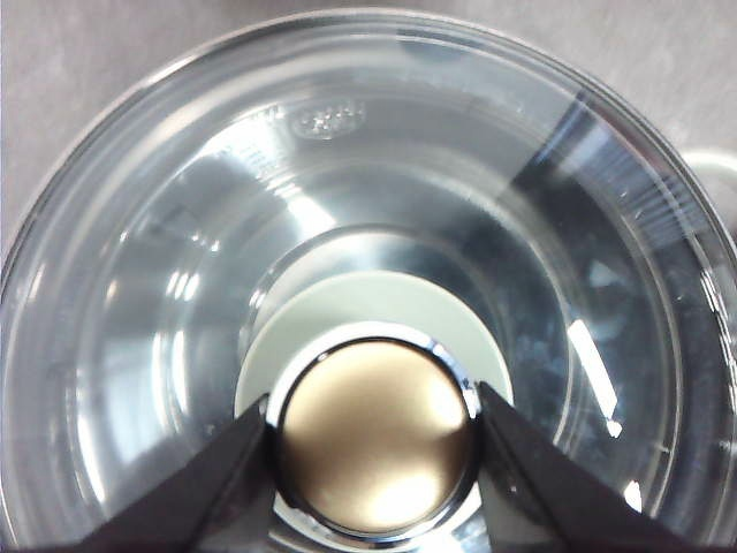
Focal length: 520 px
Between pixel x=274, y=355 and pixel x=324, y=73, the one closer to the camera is pixel x=274, y=355.
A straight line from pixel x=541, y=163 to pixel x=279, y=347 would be 4.9 inches long.
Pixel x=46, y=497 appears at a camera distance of 6.7 inches.
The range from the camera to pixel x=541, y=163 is 7.7 inches.
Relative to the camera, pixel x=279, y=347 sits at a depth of 5.1 inches.
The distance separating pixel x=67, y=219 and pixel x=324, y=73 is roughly 3.8 inches.
